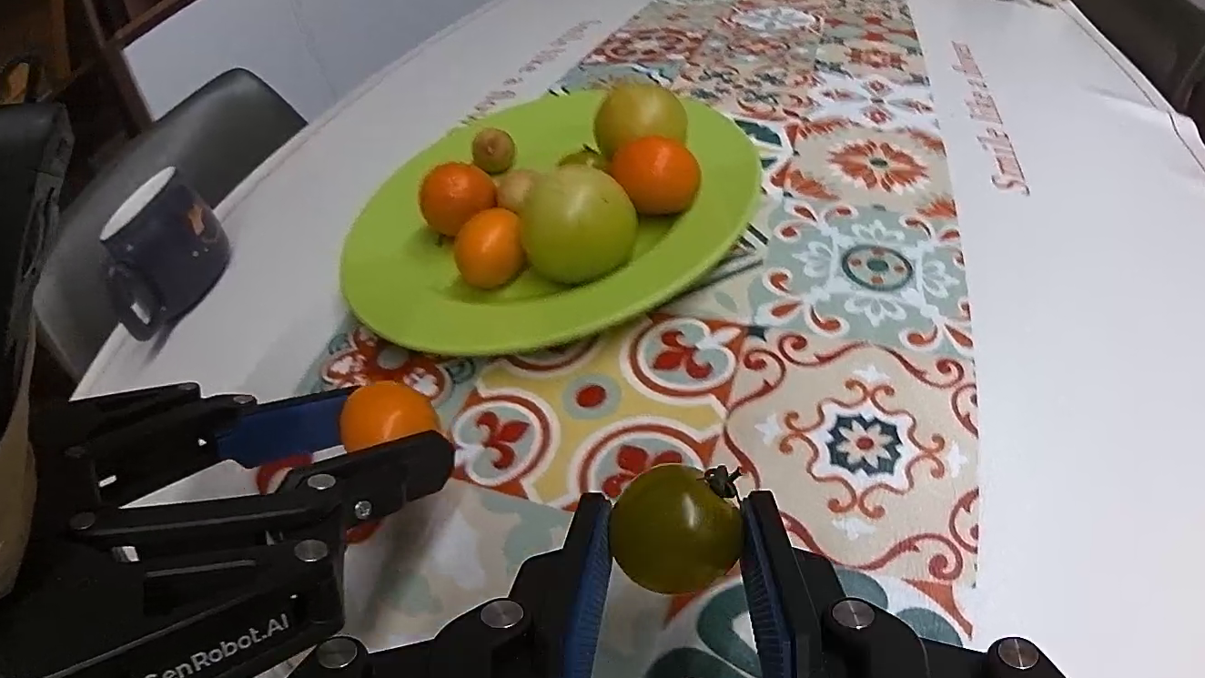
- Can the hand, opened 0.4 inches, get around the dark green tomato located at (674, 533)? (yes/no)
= No
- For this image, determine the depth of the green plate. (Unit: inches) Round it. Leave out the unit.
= 9
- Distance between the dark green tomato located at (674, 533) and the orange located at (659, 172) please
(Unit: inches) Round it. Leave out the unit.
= 7
